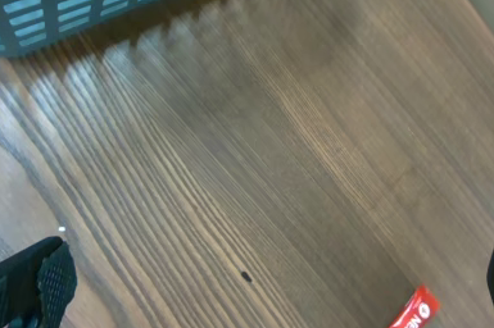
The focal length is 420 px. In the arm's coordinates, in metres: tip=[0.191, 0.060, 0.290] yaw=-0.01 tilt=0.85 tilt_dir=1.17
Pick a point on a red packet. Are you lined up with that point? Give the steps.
Red packet: at (422, 308)
Going straight down, the gripper lands at: (140, 246)
Error right in the image ~ 0.304 m
Error up in the image ~ -0.062 m
Image right, in the arm's axes = (cos(yaw), sin(yaw)) = (cos(-0.01), sin(-0.01)) = (1.000, -0.010)
Image up, in the arm's axes = (-sin(yaw), cos(yaw)) = (0.010, 1.000)
Move = error right * image right + error up * image up = 0.304 * (1.000, -0.010) + (-0.062) * (0.010, 1.000) = (0.303, -0.065) m
Goal = tip + move = (0.191, 0.060) + (0.303, -0.065) = (0.494, -0.005) m
Distance to move = sqrt(0.303**2 + (-0.065)**2) = 0.310 m
Lined up (within 0.02 m)? 0.310 >= 0.02, so no
